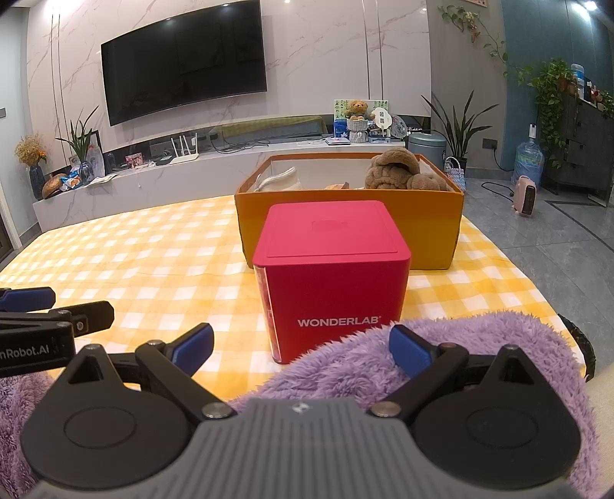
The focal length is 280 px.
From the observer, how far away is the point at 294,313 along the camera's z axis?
0.229m

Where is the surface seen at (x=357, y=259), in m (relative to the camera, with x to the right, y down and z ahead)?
(0.039, -0.001, 0.205)

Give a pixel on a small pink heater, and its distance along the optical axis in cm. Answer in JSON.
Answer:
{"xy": [526, 196], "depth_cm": 131.8}

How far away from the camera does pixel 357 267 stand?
0.674ft

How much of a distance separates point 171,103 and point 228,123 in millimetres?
446

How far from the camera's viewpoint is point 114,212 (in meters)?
1.863

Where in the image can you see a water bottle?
(528, 159)

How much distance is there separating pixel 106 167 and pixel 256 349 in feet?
8.008

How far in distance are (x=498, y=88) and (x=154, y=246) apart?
8.488 feet

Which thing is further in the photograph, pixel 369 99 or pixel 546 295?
pixel 369 99

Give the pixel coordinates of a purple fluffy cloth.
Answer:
(353, 365)

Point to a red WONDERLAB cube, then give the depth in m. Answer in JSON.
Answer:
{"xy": [330, 284], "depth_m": 0.214}

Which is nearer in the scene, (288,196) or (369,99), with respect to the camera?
(288,196)

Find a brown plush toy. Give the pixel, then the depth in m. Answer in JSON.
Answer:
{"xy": [395, 169], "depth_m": 0.378}

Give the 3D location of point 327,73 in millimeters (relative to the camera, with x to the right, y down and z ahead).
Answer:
(167, -1271, 1663)

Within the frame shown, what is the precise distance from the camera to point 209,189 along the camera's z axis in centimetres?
183.0

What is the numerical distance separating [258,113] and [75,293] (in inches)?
70.52

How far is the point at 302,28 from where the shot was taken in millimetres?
1475

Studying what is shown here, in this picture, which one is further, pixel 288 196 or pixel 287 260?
pixel 288 196

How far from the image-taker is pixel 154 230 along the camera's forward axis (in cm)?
53.8

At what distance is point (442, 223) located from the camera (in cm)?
34.1

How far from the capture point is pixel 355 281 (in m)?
0.212
